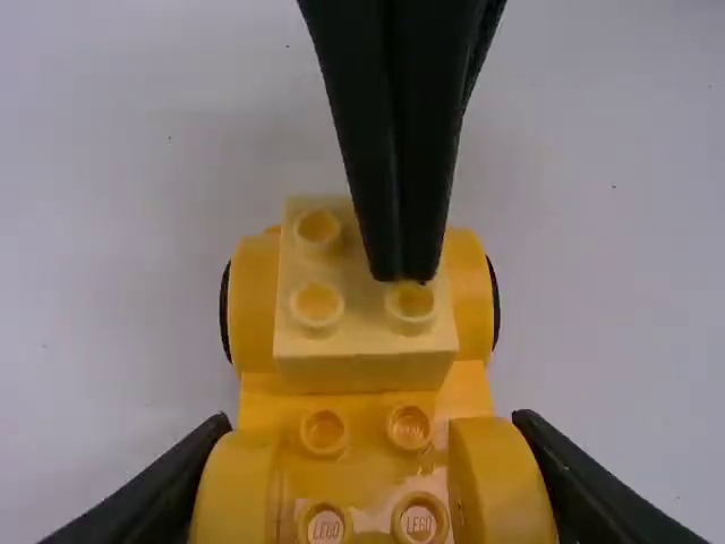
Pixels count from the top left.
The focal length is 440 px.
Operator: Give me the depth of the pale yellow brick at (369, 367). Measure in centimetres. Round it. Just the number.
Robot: 8
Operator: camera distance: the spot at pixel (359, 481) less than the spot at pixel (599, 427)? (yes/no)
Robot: yes
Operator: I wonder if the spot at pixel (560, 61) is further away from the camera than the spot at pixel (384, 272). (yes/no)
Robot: yes
